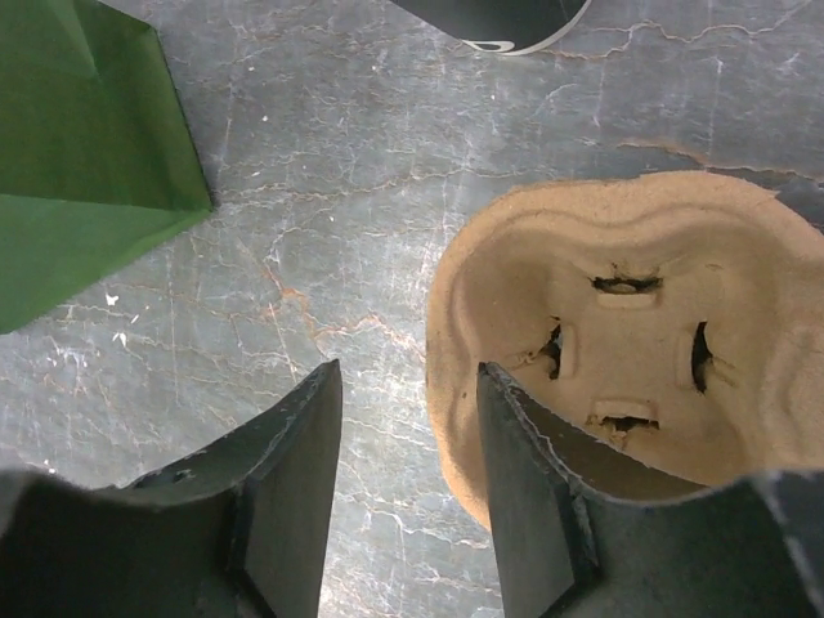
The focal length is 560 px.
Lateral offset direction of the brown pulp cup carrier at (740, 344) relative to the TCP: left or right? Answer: Right
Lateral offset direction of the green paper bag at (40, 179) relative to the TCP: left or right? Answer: Left
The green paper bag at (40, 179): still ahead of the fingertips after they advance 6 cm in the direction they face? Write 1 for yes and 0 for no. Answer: 1
